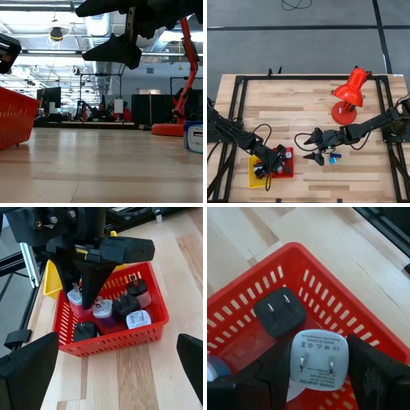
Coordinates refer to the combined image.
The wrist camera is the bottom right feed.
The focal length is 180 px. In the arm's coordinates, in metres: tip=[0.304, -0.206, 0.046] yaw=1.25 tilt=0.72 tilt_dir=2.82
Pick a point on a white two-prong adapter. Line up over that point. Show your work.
White two-prong adapter: at (319, 359)
Going straight down, the gripper lands at: (319, 342)
Offset right in the image ~ -0.001 m
Offset up in the image ~ -0.012 m
Image right, in the arm's axes = (cos(yaw), sin(yaw)) = (cos(1.25), sin(1.25)) = (0.315, 0.949)
Image up, in the arm's axes = (-sin(yaw), cos(yaw)) = (-0.949, 0.315)
Move = offset right * image right + offset up * image up = -0.001 * (0.315, 0.949) + (-0.012) * (-0.949, 0.315) = (0.011, -0.005) m
New position = tip + move = (0.304, -0.206) + (0.011, -0.005) = (0.315, -0.211) m
Distance to move = sqrt(0.011**2 + (-0.005)**2) = 0.012 m
Lined up before the move (within 0.02 m)? 0.012 < 0.02, so yes
